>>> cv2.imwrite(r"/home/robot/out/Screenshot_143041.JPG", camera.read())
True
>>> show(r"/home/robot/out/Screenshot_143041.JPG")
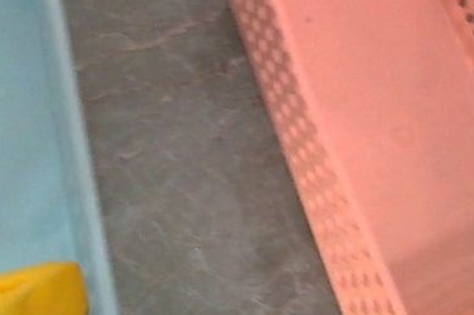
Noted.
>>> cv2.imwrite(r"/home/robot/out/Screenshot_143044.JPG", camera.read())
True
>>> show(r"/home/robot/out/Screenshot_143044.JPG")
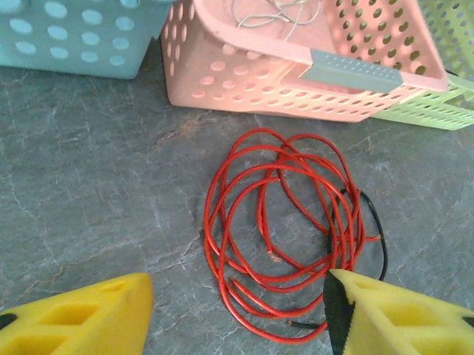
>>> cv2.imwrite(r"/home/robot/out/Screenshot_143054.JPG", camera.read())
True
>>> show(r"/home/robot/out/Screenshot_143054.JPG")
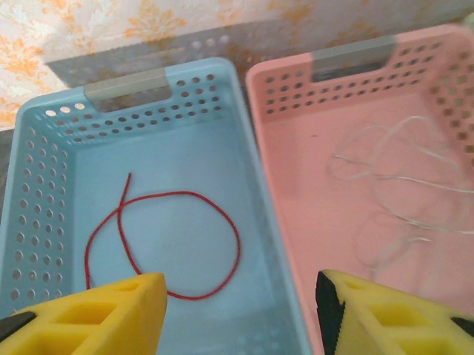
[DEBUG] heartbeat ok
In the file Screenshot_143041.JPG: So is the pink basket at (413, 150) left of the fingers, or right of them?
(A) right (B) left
(A) right
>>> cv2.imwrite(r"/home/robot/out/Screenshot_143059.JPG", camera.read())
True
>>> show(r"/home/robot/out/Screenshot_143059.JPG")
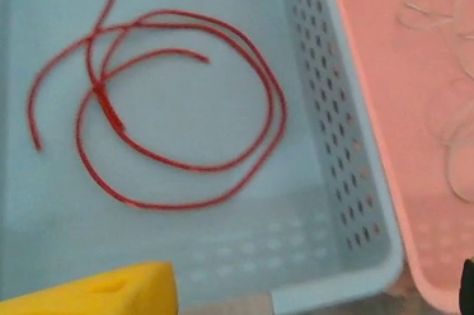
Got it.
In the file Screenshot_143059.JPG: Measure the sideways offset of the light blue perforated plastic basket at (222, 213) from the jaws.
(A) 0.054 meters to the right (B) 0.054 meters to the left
(B) 0.054 meters to the left
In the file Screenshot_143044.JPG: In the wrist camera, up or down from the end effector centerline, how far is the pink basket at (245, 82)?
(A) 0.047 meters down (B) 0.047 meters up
(B) 0.047 meters up
